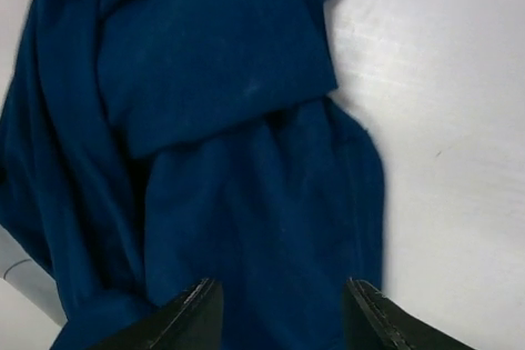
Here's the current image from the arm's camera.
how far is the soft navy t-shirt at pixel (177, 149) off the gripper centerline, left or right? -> left by 6.5 cm
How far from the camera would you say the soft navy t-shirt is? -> 27.1 cm
